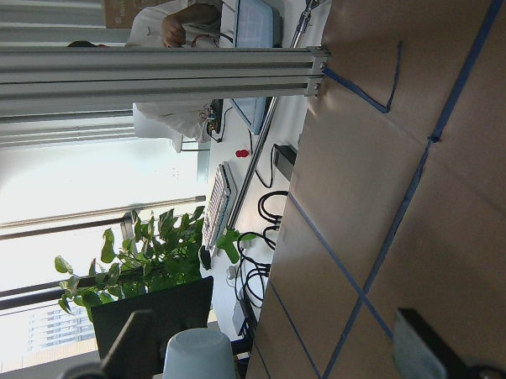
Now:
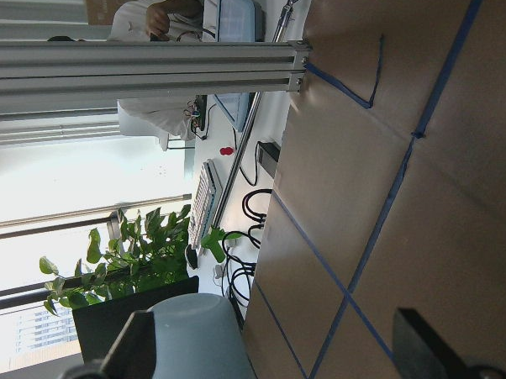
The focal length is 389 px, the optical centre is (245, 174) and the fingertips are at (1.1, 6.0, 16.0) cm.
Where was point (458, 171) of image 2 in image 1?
[473, 174]
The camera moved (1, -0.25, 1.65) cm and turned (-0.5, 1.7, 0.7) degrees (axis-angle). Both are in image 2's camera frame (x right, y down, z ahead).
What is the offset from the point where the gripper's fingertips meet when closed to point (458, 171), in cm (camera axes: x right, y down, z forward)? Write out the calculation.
In image 1: (473, 174)
Lens distortion: small
Without the rotation = (473, 174) rotated by (0.5, -1.7, -0.7) degrees = (458, 168)
Shift in y = 168 - 171 = -3 px, too small to triangulate
Depth ~ 35.0 cm
Right of the camera = (x - centre x) * depth / focal length = (458 - 245) * 35.0 / 389 = 19.2 cm
Down from the camera = (y - centre y) * depth / focal length = (171 - 174) * 35.0 / 389 = -0.3 cm
From the fingertips = (right, down, depth) - fingertips = (19.2, -0.3, 35.0) - (1.1, 6.0, 16.0) = (18.1, -6.3, 19.0) cm
Would the fingertips close on that exact spot? no
